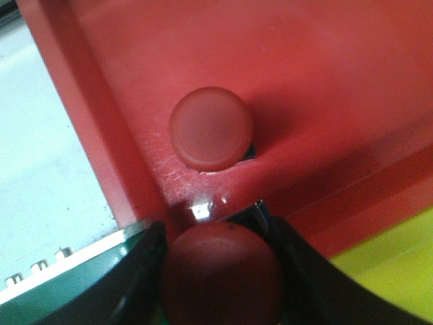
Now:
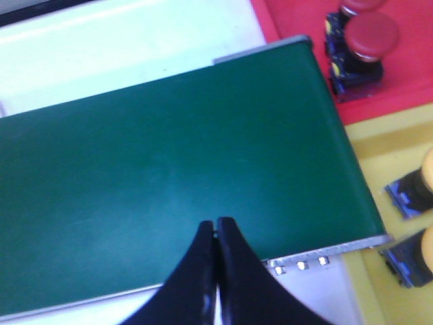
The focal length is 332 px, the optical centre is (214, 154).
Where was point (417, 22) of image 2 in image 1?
[317, 69]
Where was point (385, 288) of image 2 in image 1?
out of view
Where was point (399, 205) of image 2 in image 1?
out of view
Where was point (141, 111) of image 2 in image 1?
out of view
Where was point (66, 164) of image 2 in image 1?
out of view
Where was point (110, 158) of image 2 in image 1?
out of view
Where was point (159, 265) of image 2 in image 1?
out of view
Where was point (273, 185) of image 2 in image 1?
out of view
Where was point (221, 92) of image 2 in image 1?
out of view
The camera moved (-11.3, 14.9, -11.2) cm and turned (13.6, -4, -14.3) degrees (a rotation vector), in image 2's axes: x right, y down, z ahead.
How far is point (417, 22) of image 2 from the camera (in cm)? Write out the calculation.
In image 1: (317, 69)
Lens distortion: small
Without the rotation = (317, 69) rotated by (-13.6, 4, 14.3) degrees = (348, 178)
Shift in y = 178 - 22 = 156 px
Pixels from centre = 178 - 154 = 24 px
Depth = (focal length · move down - pixels from centre · move ahead) / shift = (332 · 14.9 - 24 · (-11.2)) / 156 = (4946.8 - (-268.8)) / 156 = 5215.6 / 156 = 33.4 cm
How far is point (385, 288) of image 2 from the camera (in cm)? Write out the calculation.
In image 1: out of view, so can't triangulate
Estimated depth ≈ 25.8 cm
